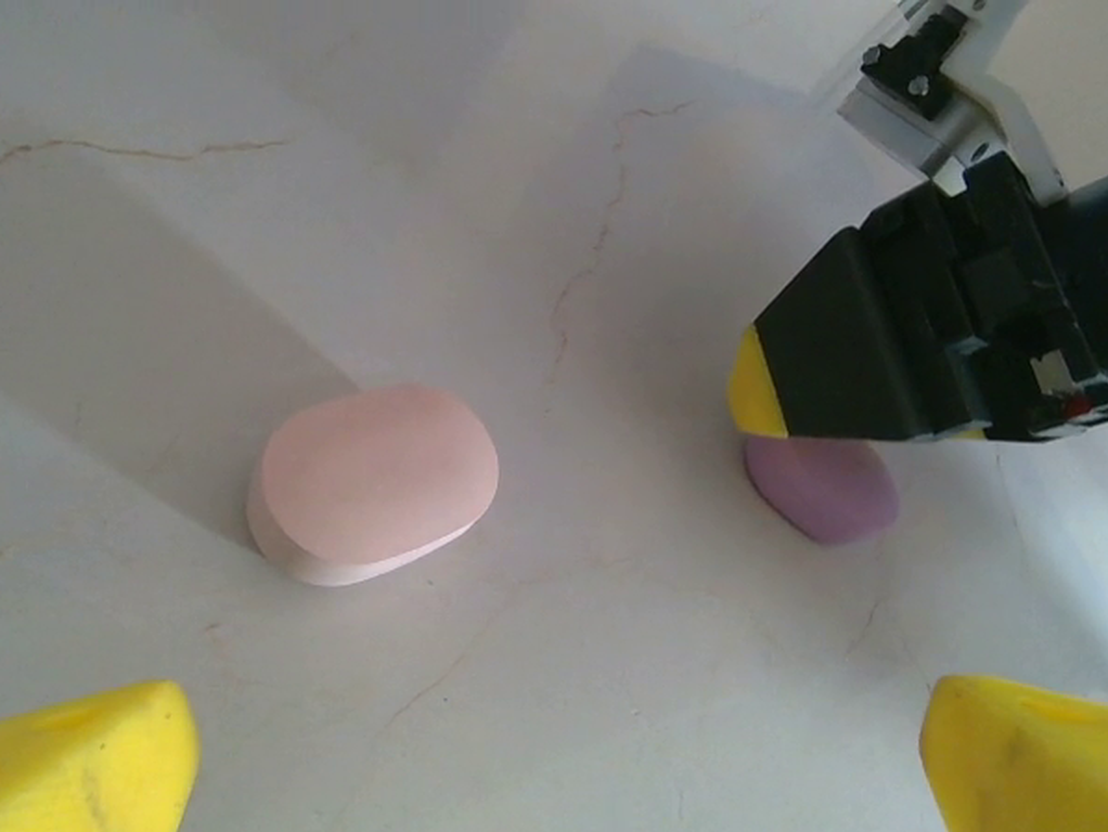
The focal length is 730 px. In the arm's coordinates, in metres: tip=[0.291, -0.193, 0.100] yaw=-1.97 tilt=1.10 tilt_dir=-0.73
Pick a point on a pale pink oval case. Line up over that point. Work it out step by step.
Pale pink oval case: at (372, 478)
Where the gripper would land: (345, 788)
Gap right in the picture: about -0.011 m (as if seen from straight overhead; perspective puts the point's pixel right of the landing spot)
Gap up in the picture: about 0.060 m
Picture right, in the arm's axes = (cos(yaw), sin(yaw)) = (cos(-1.97), sin(-1.97)) = (-0.389, -0.921)
Picture up, in the arm's axes = (-sin(yaw), cos(yaw)) = (0.921, -0.389)
Move = gap right * picture right + gap up * picture up = -0.011 * (-0.389, -0.921) + 0.060 * (0.921, -0.389) = (0.060, -0.013) m
Target = tip + move = (0.291, -0.193) + (0.060, -0.013) = (0.351, -0.206) m
Length of the move = sqrt(0.060^2 + (-0.013)^2) = 0.061 m
Lined up to begin with (within 0.02 m)? 0.061 >= 0.02, so no
